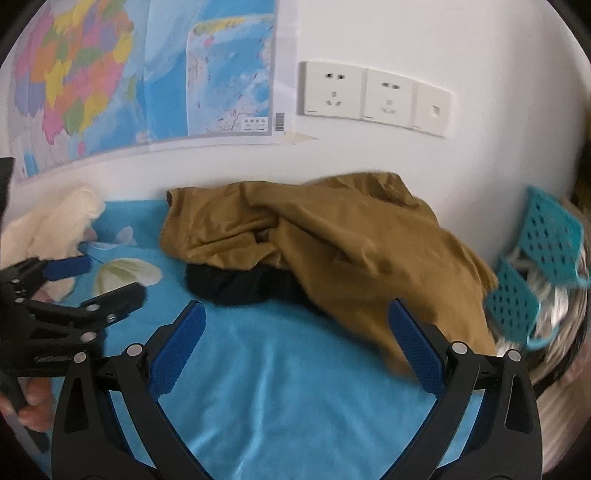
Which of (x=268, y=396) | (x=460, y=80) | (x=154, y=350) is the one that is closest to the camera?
(x=154, y=350)

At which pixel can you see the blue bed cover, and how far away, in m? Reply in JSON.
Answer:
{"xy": [288, 388], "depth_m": 0.180}

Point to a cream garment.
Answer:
[59,225]

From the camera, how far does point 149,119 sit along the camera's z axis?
27.2 cm

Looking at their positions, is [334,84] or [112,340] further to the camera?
[334,84]

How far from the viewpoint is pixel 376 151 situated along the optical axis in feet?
1.060

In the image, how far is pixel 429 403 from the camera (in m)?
0.153

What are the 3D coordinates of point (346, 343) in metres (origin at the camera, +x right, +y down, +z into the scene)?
(0.054, 0.112, 0.223)

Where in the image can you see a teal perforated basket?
(552, 240)

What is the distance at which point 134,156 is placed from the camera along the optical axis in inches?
12.00

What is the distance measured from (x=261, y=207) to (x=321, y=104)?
0.553ft

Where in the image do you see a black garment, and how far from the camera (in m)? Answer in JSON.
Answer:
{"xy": [240, 284], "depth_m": 0.257}

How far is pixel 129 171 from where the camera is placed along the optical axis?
319mm

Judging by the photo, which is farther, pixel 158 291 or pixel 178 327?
pixel 158 291

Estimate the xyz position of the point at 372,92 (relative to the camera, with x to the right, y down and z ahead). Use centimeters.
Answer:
(10.8, -20.8, 26.5)

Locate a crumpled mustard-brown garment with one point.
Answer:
[332, 236]

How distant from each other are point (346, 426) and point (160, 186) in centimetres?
42.9

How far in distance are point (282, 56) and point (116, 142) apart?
31.2cm

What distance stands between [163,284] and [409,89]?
451 mm

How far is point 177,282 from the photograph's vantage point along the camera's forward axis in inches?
10.99

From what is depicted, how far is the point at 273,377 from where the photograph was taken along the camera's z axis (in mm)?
188

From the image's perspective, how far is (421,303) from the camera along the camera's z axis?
7.28 inches
